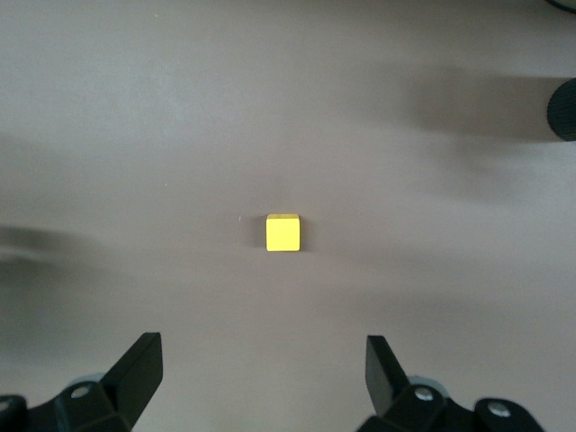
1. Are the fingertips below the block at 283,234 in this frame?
Yes.
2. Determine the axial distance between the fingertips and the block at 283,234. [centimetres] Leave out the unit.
36.0
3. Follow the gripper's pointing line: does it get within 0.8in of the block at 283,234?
Yes.
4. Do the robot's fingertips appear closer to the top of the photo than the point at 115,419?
Yes.
